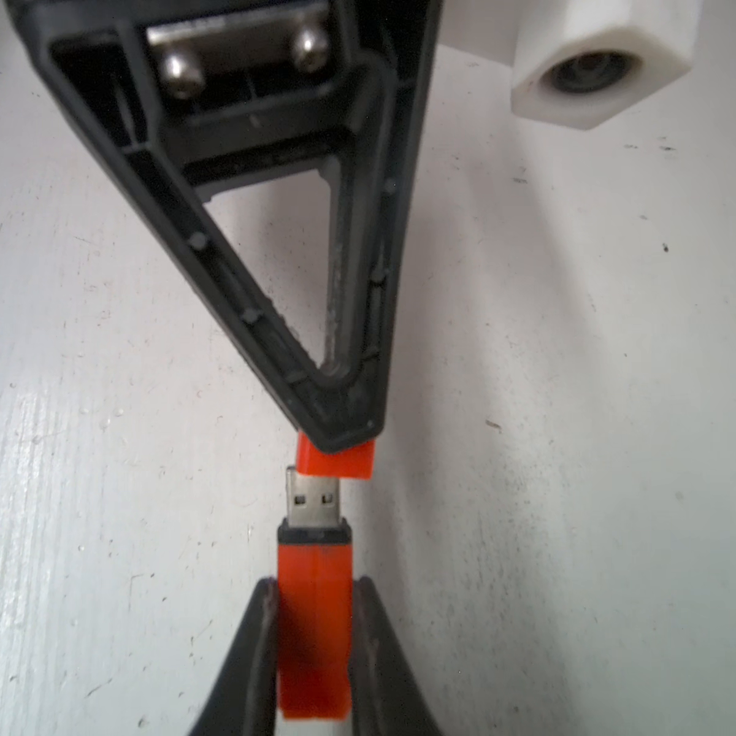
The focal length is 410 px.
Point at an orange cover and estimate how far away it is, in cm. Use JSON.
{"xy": [337, 463], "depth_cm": 8.9}
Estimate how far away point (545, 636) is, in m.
0.173
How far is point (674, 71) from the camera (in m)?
0.093
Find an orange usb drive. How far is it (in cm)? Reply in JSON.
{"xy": [314, 632], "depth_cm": 9.0}
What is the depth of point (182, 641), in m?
0.146
